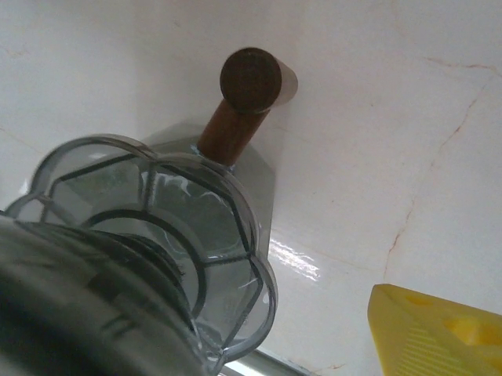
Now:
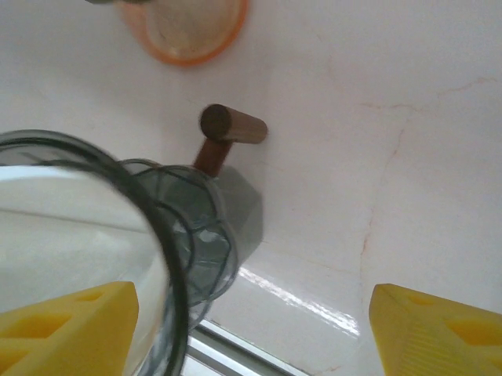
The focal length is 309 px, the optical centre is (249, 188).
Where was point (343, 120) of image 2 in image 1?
[399, 78]
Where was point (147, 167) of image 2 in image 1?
[127, 152]
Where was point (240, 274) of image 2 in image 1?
hidden
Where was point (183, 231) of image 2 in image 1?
[190, 264]
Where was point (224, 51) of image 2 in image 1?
out of view
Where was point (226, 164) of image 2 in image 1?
hidden
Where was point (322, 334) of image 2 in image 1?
[330, 332]
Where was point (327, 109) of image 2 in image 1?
[379, 60]
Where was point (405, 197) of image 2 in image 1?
[456, 187]
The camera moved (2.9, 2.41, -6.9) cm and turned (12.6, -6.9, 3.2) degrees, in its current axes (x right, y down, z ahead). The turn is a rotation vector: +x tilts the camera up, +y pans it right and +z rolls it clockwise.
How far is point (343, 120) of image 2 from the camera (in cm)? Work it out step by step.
Same point in image 1: (399, 78)
Lens distortion: small
With the camera's turn undone = (399, 78) rotated by (-12.6, 6.9, -3.2) degrees = (433, 136)
Disparity in x = 433 − 343 = 90 px
Pixels from centre = 433 − 249 = 184 px
Depth = (focal length × move right − pixels from centre × move ahead) / disparity = (309 × 2.9 − 184 × (-6.9)) / 90 = (896.1 − (-1269.6)) / 90 = 2165.7 / 90 = 24.1 cm
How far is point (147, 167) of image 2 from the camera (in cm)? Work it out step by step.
Same point in image 1: (127, 152)
Lens distortion: small
With the camera's turn undone = (127, 152) rotated by (-12.6, 6.9, -3.2) degrees = (168, 226)
Disparity in y = 226 − 167 = 59 px
Pixels from centre = 226 − 188 = 38 px
Depth = (focal length × move down − pixels from centre × move ahead) / disparity = (309 × 2.41 − 38 × (-6.9)) / 59 = (744.69 − (-262.2)) / 59 = 1006.89 / 59 = 17.1 cm
